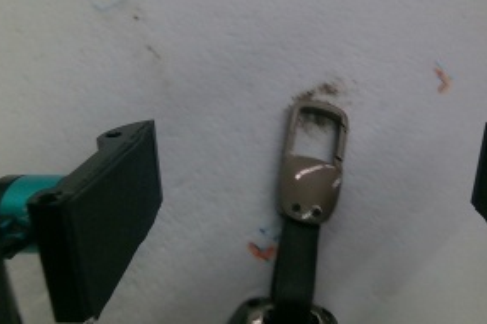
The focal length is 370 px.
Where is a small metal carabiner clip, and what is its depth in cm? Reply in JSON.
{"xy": [311, 175], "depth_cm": 12.3}
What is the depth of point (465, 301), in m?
0.13
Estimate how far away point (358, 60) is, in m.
0.15
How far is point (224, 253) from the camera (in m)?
0.12
